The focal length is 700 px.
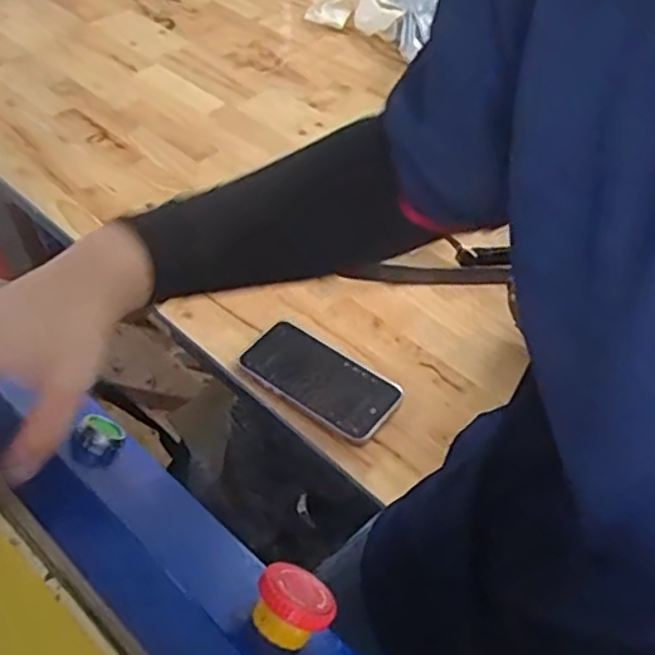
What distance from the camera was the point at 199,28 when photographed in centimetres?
122.9

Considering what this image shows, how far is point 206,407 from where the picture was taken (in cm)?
116.1

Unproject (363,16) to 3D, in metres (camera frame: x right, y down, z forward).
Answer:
(0.060, -0.509, 1.200)

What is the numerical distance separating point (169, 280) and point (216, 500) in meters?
0.683

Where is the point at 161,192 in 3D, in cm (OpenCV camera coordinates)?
(-21.9, -17.6, 93.9)

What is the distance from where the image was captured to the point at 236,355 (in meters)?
0.726

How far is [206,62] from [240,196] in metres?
0.813

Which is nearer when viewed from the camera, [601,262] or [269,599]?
[601,262]

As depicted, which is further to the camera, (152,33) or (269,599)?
(152,33)

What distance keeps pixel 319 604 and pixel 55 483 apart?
0.148 meters

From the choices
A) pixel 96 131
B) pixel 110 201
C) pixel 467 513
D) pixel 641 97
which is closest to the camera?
pixel 641 97

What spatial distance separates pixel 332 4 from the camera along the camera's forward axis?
1.213 metres

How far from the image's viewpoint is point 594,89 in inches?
9.10

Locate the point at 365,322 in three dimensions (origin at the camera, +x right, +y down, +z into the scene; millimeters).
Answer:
(41, -4, 762)

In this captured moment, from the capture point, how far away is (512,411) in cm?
42.8

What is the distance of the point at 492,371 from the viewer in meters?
0.699

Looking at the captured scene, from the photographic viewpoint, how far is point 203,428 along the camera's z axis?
1.118 meters

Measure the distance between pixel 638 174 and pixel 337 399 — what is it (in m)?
0.477

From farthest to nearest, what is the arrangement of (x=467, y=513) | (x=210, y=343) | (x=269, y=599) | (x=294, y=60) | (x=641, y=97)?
1. (x=294, y=60)
2. (x=210, y=343)
3. (x=467, y=513)
4. (x=269, y=599)
5. (x=641, y=97)

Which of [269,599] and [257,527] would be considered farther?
[257,527]

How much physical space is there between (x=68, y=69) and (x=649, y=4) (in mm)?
1078

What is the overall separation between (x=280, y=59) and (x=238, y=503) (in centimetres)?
68.9

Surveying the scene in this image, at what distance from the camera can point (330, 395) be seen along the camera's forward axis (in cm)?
68.2
